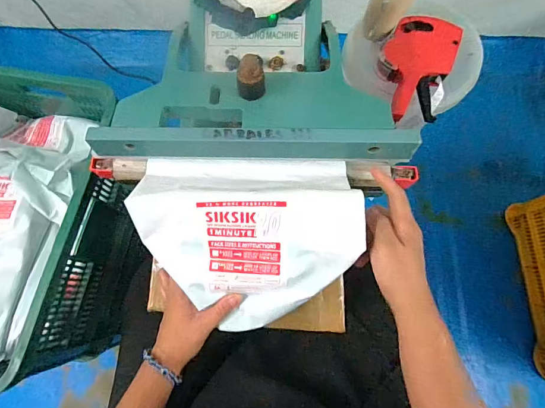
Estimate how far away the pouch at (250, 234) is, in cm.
39.3
